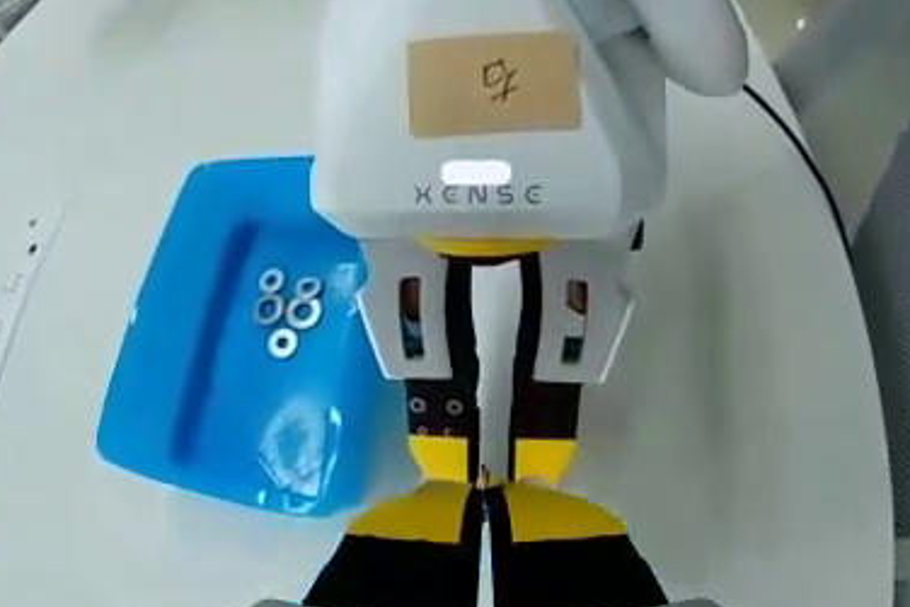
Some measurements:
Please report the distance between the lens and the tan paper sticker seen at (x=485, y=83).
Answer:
7.2 centimetres
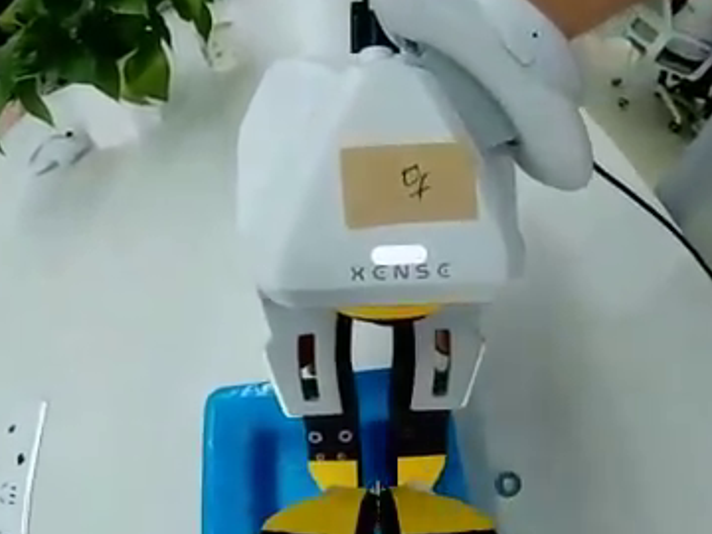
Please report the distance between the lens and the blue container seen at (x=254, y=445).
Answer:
22.8 centimetres
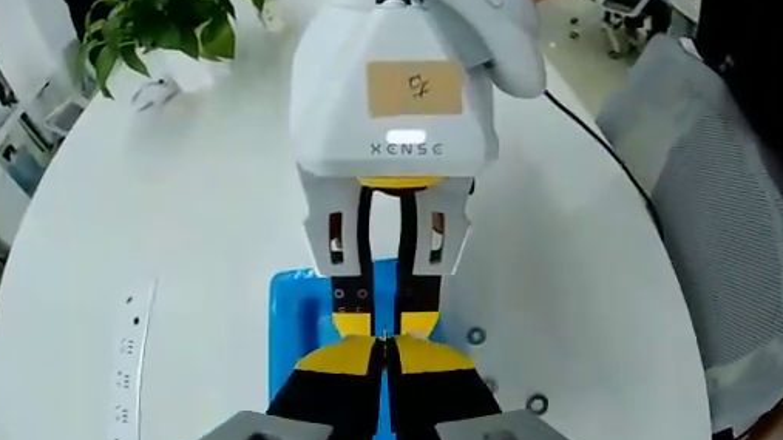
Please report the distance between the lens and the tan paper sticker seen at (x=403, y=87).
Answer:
8.2 centimetres
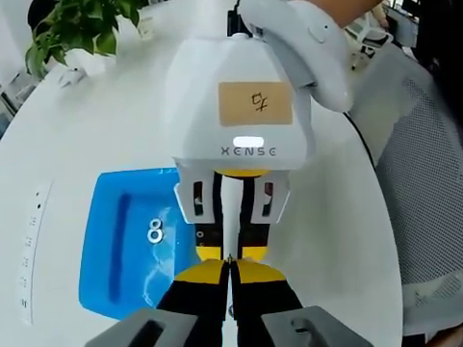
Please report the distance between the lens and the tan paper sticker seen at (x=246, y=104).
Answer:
6.8 centimetres
